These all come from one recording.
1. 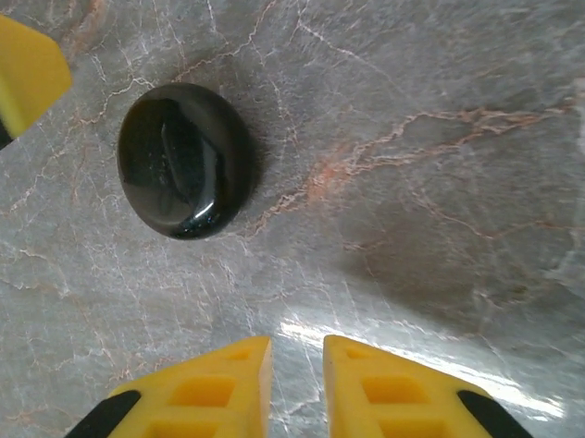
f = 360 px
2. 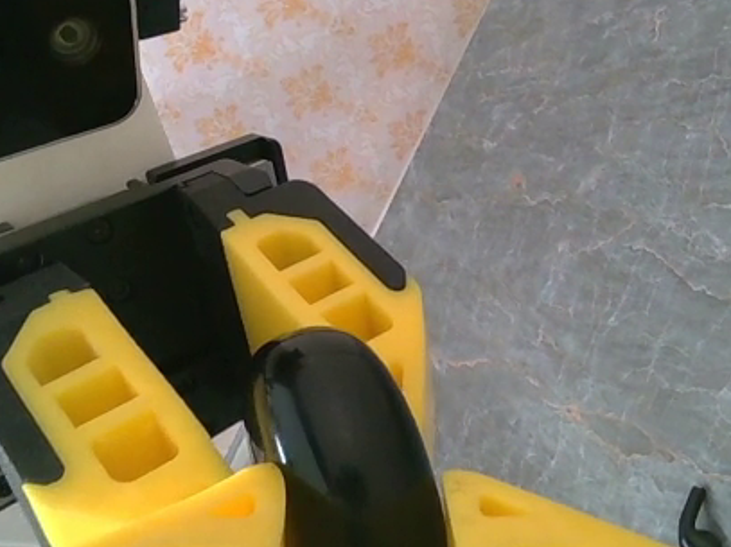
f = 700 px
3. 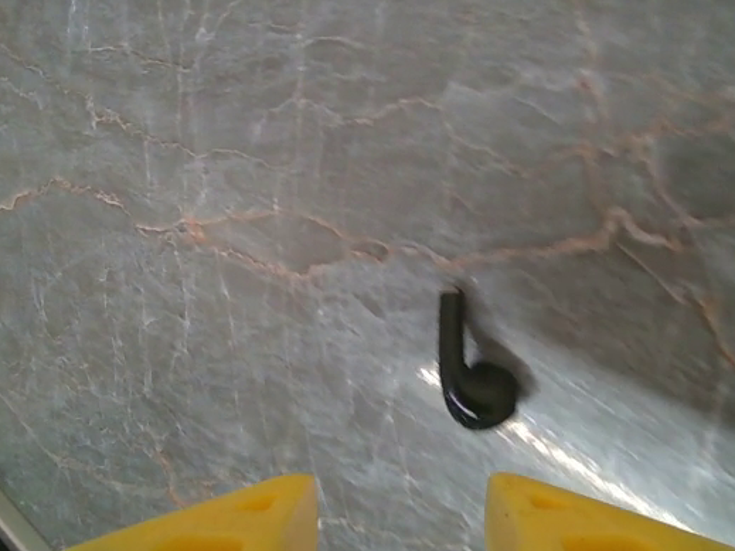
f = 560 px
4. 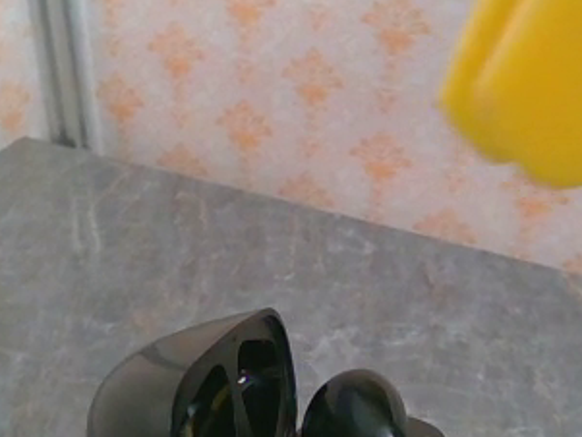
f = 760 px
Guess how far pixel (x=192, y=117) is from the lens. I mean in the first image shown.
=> Pixel (x=192, y=117) sits about 10.2cm away.
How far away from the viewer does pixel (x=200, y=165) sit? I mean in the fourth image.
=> That's 80.4cm.
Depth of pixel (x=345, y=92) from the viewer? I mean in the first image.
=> 9.9cm, roughly.
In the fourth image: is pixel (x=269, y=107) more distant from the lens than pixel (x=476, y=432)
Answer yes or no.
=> yes
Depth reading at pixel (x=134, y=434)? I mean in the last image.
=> It's roughly 6.9cm from the lens.
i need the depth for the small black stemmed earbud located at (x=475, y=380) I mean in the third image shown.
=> Somewhere near 12.3cm.
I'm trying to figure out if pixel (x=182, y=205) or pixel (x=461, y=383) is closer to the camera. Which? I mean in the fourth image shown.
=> Pretty sure it's pixel (x=461, y=383).
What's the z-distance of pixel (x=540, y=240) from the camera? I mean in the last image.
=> The depth is 68.1cm.
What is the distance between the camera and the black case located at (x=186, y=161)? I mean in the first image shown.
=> Depth: 10.5cm.
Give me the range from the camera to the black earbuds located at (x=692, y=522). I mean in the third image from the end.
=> It's 31.0cm away.
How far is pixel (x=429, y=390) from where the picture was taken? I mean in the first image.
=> Around 6.4cm.
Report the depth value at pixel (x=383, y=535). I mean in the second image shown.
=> About 8.1cm.
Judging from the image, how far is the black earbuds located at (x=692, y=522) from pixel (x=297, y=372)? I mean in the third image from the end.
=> My estimate is 28.3cm.
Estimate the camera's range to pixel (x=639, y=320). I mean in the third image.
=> Depth: 10.9cm.
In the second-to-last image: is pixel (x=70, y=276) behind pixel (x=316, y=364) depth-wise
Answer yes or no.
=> yes
